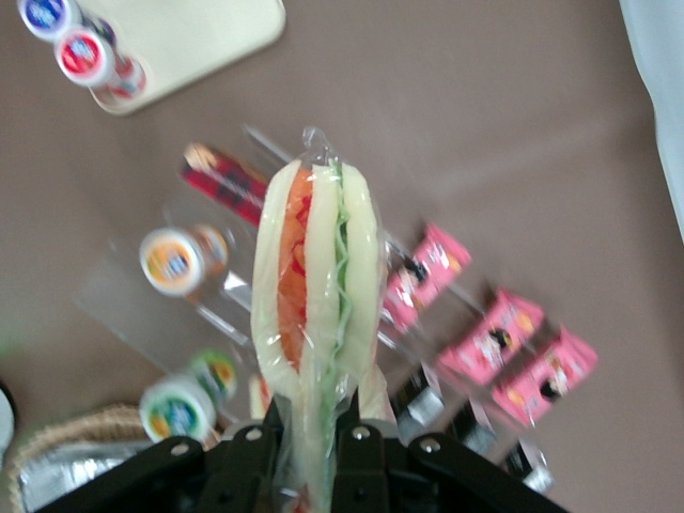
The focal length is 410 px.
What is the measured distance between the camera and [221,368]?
1.292ft

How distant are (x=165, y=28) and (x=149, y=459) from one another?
1.824 feet

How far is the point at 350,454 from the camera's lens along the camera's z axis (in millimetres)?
99

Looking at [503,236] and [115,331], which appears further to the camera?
[115,331]

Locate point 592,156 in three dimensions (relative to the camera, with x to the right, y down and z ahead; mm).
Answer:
(302, -124, 502)

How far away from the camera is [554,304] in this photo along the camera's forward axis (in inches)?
20.90

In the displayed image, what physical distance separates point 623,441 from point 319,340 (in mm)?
614

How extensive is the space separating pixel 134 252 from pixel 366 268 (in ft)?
1.671

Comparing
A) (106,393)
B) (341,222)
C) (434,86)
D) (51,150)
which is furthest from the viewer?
(106,393)

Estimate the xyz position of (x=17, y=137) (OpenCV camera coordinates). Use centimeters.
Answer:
(-43.6, -15.9, 54.0)

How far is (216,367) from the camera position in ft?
1.280

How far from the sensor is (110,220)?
549mm

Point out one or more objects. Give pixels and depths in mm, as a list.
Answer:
- sandwich (316, 289): 132 mm

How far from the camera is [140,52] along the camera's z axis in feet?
1.682

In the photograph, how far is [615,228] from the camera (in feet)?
1.683

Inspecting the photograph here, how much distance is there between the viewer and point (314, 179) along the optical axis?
144 mm

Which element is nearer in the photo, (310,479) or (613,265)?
(310,479)

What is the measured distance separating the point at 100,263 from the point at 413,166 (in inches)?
17.27
